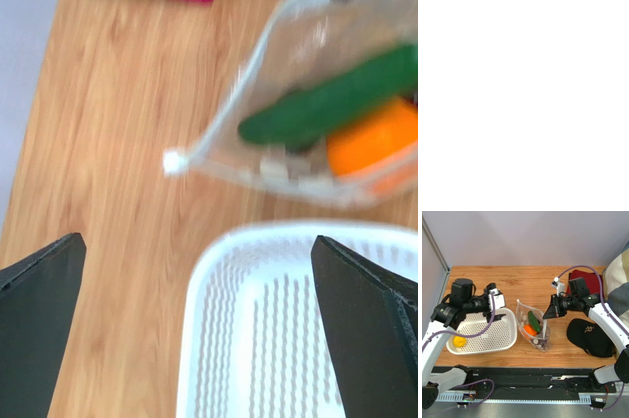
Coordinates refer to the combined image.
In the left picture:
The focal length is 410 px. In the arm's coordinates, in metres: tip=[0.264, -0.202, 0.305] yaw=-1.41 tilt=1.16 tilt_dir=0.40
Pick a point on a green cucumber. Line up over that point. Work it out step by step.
Green cucumber: pixel (339, 94)
Where the gripper would land: (345, 275)
Gap right in the image ≈ 0.032 m
Gap up in the image ≈ 0.121 m
Image right, in the arm's axes = (cos(yaw), sin(yaw)) = (cos(-1.41), sin(-1.41)) = (0.160, -0.987)
Image up, in the arm's axes = (-sin(yaw), cos(yaw)) = (0.987, 0.160)
Move = gap right × image right + gap up × image up = 0.032 × (0.160, -0.987) + 0.121 × (0.987, 0.160) = (0.125, -0.012) m
New position = tip + move = (0.264, -0.202) + (0.125, -0.012) = (0.389, -0.214) m
Distance to move = √(0.125² + (-0.012)²) = 0.126 m
Already lined up (within 0.02 m)? 0.126 ≥ 0.02, so no
